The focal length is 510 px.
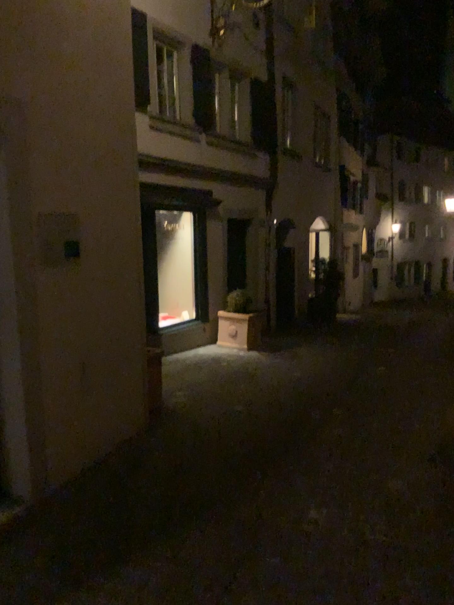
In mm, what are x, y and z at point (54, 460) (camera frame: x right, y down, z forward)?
(-1067, 1026, 3146)

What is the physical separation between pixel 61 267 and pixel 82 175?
66 centimetres

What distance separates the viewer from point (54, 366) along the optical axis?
10.2ft

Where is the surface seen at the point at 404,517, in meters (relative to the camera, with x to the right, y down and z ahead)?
(1.04, 1.30, 2.96)

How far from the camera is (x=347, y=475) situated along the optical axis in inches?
140

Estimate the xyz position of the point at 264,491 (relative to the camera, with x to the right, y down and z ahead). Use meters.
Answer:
(0.26, 1.29, 3.33)

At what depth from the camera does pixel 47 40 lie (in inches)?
117

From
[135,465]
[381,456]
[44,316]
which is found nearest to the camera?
[44,316]

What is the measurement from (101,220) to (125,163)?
58cm

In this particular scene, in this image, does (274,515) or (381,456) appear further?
(381,456)

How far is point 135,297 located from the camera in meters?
4.04

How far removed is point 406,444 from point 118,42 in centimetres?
385

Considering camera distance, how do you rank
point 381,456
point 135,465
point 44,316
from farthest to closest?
point 381,456 → point 135,465 → point 44,316

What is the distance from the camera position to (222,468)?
3672 mm

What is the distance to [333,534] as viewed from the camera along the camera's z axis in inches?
111

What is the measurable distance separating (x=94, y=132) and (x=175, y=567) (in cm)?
274

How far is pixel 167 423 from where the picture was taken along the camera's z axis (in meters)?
4.63

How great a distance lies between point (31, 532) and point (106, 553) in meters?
0.49

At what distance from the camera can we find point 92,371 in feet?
11.6

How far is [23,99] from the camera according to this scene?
2.81 m

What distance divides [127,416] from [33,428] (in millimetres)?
1181
